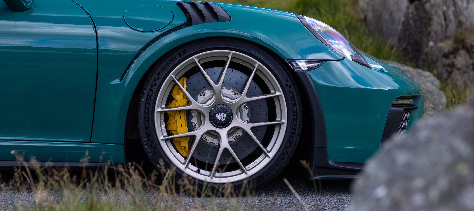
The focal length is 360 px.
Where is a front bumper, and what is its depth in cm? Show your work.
Position in the image: (353, 109)
Opposite edges: (313, 161), (388, 64)
Size in the image = sqrt((388 - 313)**2 + (161 - 64)**2) = 123 px
Physical size ~ 51.4 cm
Distance from the camera = focal length * physical size / size in the image = 360 * 51.4 / 123 = 150.4 cm
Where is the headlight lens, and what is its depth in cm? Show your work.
Position in the image: (336, 41)
Opposite edges: (303, 16), (369, 66)
Size in the image = sqrt((369 - 303)**2 + (66 - 16)**2) = 83 px
Physical size ~ 37.7 cm
Distance from the camera = focal length * physical size / size in the image = 360 * 37.7 / 83 = 163.5 cm
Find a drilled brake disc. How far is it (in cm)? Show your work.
Position in the image: (253, 113)
Opposite edges: (221, 67), (233, 161)
Size in the image = sqrt((233 - 221)**2 + (161 - 67)**2) = 95 px
Physical size ~ 41.1 cm
Distance from the camera = focal length * physical size / size in the image = 360 * 41.1 / 95 = 155.7 cm
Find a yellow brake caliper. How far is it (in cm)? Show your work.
Position in the image: (178, 119)
Opposite edges: (179, 79), (184, 157)
Size in the image = sqrt((184 - 179)**2 + (157 - 79)**2) = 78 px
Physical size ~ 33.5 cm
Distance from the camera = focal length * physical size / size in the image = 360 * 33.5 / 78 = 154.6 cm
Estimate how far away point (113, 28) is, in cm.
146.2
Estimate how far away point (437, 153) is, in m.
0.621
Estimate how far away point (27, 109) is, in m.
1.440
